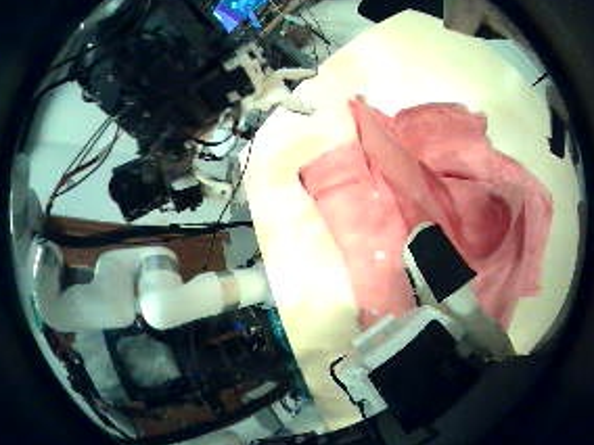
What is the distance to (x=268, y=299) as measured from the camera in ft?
1.263

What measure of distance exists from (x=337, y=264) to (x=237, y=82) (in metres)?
0.268

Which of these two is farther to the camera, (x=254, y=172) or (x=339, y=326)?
(x=254, y=172)

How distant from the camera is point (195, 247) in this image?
144.4cm

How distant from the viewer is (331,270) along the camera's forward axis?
0.865ft

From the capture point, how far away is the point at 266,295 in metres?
0.372

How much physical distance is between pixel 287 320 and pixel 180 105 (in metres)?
0.395

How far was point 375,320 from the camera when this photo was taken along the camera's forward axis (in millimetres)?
180

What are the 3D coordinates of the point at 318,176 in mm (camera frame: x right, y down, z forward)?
(34, -70, 233)

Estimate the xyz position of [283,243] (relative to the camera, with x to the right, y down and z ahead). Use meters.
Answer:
(-0.030, 0.046, 0.344)

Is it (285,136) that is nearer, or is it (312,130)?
(312,130)

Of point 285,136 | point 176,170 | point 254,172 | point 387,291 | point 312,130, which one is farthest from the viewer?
point 254,172

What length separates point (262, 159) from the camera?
0.420 metres

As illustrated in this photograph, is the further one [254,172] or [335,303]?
[254,172]

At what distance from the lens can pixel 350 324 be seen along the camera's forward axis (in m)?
0.231

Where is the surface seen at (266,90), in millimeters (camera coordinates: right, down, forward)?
(-26, -112, 106)

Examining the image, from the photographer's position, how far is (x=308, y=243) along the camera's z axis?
0.300 meters

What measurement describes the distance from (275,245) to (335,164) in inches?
8.95

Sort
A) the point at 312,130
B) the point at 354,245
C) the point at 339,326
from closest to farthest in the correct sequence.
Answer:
1. the point at 354,245
2. the point at 339,326
3. the point at 312,130

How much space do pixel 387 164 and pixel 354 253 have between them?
12.6cm

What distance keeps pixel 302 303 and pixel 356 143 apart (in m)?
0.301

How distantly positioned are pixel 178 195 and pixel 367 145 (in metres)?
0.231

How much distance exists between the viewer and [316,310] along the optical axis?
0.276 metres
